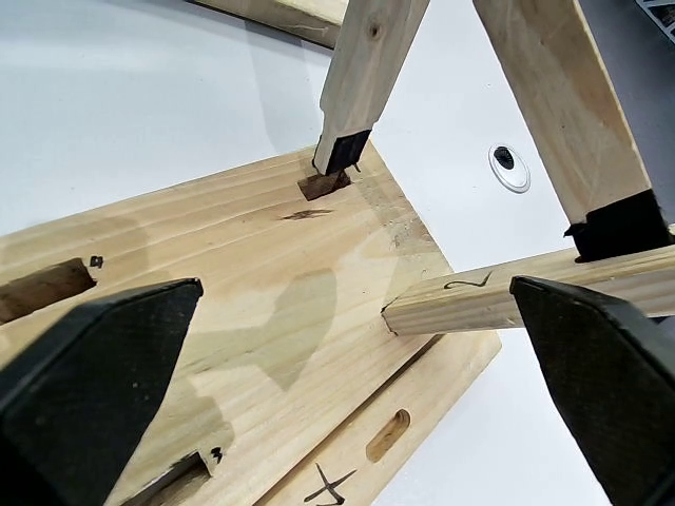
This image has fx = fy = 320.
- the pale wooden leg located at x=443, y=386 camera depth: 191 mm
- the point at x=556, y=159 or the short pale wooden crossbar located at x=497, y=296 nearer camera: the point at x=556, y=159
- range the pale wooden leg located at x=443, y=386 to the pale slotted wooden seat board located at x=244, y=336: 120 mm
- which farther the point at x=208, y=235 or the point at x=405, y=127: the point at x=405, y=127
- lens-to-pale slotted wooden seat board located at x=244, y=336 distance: 147 mm
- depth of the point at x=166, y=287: 82 mm
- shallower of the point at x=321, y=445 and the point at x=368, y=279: the point at x=321, y=445
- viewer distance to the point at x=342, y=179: 203 mm
